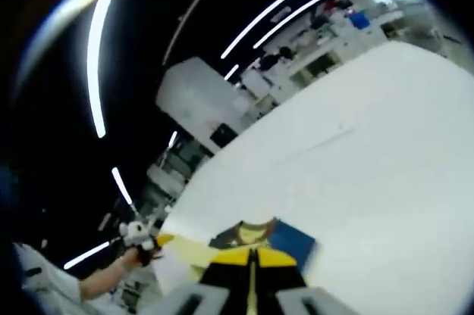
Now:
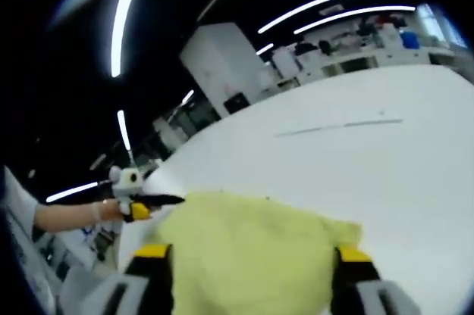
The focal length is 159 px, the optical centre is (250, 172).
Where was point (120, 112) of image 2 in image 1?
[115, 169]
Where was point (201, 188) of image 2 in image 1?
[224, 222]
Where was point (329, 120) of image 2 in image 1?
[304, 143]
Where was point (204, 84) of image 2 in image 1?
[186, 124]
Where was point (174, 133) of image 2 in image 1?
[170, 177]
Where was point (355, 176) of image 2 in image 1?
[326, 186]
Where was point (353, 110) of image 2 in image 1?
[320, 129]
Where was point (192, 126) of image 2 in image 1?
[185, 165]
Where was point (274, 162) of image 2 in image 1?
[273, 189]
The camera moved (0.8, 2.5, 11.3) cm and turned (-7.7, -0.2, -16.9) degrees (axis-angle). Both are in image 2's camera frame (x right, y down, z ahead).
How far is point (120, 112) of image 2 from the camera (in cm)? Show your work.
Same point in image 1: (115, 169)
Lens distortion: too large to triangulate
Estimated depth ≈ 314.2 cm
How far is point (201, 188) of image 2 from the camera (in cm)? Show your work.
Same point in image 1: (224, 222)
Lens distortion: small
With the camera's turn undone = (224, 222) rotated by (7.7, 0.2, 16.9) degrees = (215, 190)
Disparity in x = 215 − 201 = 14 px
Pixels from centre = 215 − 250 = -35 px
Depth = (focal length × move right − pixels from centre × move ahead) ÷ disparity = (159 × 0.8 − (-35) × 11.3) ÷ 14 = (127.2 − (-395.5)) ÷ 14 = 522.7 ÷ 14 = 37.3 cm
